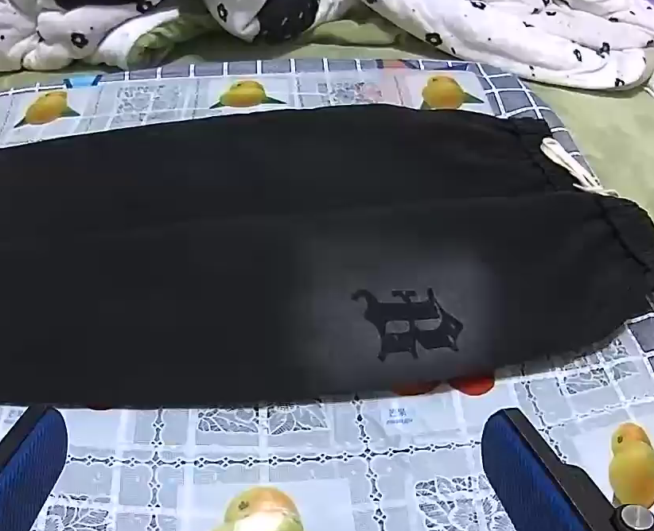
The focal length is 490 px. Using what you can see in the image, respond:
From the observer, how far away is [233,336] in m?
0.301

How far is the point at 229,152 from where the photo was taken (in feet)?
1.459

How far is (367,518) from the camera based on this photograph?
24.3cm

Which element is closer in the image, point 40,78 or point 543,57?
point 40,78

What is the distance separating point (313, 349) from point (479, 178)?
10.06 inches

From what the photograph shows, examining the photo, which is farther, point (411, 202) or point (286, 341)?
point (411, 202)

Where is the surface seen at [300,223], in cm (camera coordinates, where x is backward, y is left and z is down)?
(-36.3, 1.9, -3.1)

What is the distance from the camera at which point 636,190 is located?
51.3cm

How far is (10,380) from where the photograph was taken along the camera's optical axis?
0.266m

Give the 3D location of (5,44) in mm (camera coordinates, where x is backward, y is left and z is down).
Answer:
(-561, 466, -335)

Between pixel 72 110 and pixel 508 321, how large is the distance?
1.691 ft

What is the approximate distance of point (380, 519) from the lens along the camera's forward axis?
0.242m

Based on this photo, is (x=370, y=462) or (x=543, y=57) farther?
(x=543, y=57)

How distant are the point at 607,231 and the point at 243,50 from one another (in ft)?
1.710

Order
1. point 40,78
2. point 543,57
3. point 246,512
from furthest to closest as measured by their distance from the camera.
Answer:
point 543,57, point 40,78, point 246,512

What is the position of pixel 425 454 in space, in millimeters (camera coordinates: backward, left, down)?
(-274, -60, 111)

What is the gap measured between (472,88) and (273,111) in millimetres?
263

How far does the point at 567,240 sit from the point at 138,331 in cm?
33.6

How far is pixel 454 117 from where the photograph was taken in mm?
511

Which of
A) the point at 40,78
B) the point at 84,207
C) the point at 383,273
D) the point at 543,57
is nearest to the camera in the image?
the point at 383,273

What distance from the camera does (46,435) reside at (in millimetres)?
90

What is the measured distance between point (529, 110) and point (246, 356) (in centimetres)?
46.0

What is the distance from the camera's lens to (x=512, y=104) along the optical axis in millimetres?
555
